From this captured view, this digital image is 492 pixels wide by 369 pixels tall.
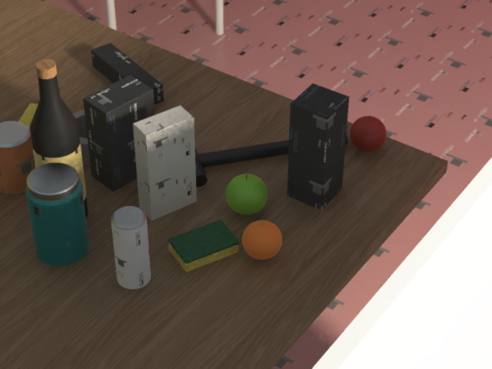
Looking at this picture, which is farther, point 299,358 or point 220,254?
point 299,358

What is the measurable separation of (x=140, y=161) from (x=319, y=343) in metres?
1.136

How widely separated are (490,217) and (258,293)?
1.699 ft

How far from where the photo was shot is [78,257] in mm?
1750

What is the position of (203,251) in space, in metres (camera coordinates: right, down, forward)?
(-0.068, 0.107, 1.744)

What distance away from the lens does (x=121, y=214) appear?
64.80 inches

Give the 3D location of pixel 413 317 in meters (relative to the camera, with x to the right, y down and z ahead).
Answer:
(0.179, 0.142, 1.167)

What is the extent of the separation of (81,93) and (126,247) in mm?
569

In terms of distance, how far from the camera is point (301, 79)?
3688mm

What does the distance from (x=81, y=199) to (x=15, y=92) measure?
513mm

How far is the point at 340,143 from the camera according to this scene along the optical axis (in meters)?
1.821

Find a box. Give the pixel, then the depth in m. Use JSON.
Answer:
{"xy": [116, 129], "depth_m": 1.826}

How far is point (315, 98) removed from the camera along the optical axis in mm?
1776

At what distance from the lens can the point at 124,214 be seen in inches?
64.81

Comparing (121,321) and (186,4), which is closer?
(121,321)

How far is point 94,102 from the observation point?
71.41 inches

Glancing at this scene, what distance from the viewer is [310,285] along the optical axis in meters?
1.721

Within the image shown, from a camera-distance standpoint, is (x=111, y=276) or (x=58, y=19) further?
(x=58, y=19)
